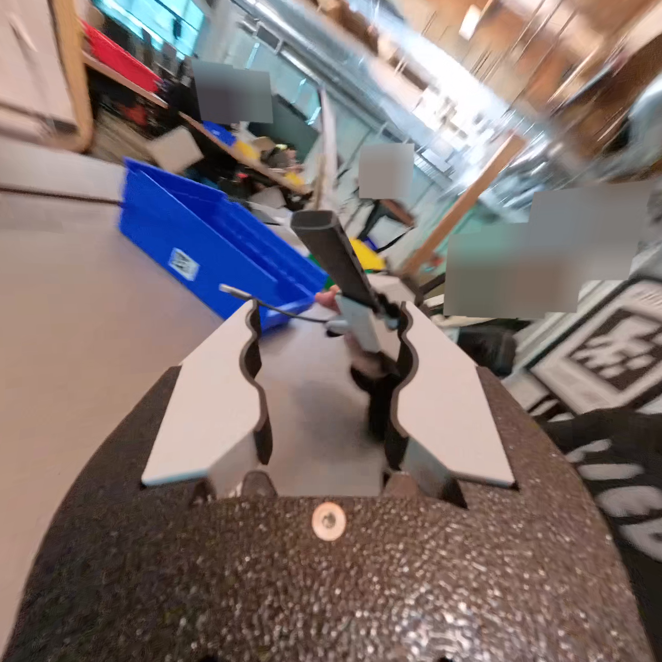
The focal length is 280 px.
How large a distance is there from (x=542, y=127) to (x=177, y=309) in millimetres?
4079

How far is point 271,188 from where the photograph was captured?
395.1 centimetres

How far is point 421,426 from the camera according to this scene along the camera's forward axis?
0.236ft

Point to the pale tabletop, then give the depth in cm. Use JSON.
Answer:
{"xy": [71, 322], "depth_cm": 25.8}

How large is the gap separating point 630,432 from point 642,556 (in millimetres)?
127

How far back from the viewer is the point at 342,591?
0.138 feet

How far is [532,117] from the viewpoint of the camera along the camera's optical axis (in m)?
2.88

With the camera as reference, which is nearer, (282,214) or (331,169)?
(331,169)

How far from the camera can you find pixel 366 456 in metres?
0.36

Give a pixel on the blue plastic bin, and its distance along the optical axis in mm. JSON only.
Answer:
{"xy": [214, 250], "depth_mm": 373}

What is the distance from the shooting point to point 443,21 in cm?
272.4

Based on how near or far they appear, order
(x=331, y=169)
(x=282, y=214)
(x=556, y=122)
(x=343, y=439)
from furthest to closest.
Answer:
(x=556, y=122), (x=282, y=214), (x=331, y=169), (x=343, y=439)

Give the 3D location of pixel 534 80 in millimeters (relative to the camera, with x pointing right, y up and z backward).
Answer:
(2251, 2771, -3076)

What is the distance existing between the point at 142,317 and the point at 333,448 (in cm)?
26.8

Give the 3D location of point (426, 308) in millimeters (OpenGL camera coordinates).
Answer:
(104, 24, -303)

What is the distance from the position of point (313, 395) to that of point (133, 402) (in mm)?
215

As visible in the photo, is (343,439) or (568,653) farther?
(343,439)

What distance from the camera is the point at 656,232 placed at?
9.321 ft

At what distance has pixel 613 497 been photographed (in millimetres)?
253
